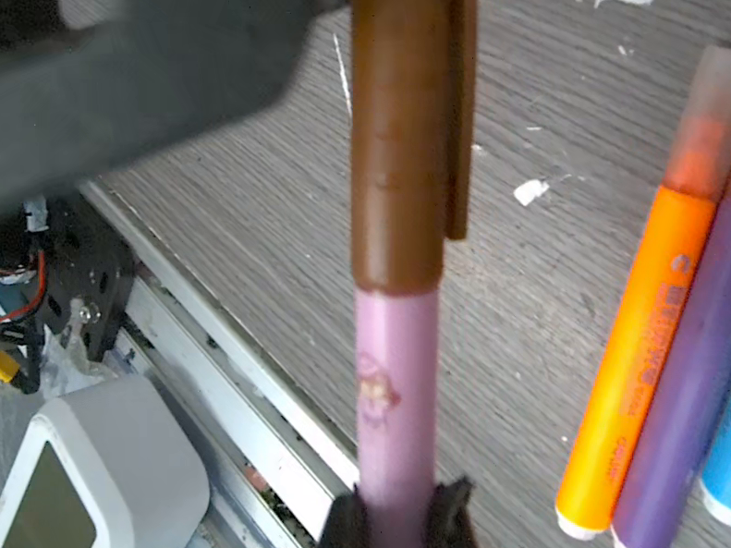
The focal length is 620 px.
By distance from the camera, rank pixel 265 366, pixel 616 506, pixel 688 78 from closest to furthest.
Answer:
pixel 688 78, pixel 616 506, pixel 265 366

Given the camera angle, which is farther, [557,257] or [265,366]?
[265,366]

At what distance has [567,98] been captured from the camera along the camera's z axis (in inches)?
7.15

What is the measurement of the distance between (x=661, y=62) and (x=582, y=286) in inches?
2.58

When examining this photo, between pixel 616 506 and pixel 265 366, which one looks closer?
pixel 616 506

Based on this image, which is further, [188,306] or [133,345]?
[133,345]

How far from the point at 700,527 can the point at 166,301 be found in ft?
0.798

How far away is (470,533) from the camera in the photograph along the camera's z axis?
0.087 metres

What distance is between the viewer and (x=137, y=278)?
0.330 m

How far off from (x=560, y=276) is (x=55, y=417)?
0.725ft

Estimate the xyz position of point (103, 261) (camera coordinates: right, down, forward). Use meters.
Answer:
(-0.133, -0.009, 0.331)

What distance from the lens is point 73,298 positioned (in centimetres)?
34.4

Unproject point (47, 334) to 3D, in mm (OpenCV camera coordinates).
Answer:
(-179, 28, 375)

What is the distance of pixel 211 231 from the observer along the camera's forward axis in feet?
0.962

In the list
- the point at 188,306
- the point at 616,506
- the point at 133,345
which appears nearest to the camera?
the point at 616,506

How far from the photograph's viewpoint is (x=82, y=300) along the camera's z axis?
33.7 cm

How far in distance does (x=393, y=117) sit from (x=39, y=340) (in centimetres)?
35.7

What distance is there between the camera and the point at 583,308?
188mm

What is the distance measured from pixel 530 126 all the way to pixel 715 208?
0.194 feet

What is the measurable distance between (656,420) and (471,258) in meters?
0.072

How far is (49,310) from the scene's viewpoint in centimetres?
36.2

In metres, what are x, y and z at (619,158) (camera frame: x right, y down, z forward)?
(0.074, -0.032, 0.175)

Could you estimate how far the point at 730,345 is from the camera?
15.4 cm
